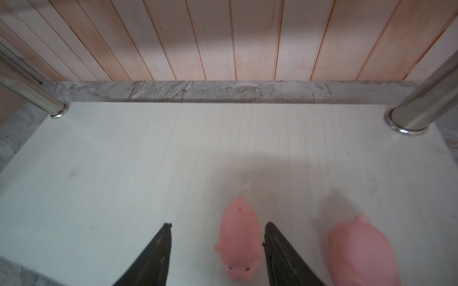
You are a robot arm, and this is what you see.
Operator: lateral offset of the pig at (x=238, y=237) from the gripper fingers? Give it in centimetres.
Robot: Right 1.2cm
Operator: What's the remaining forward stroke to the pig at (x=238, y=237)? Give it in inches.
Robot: 0.4in
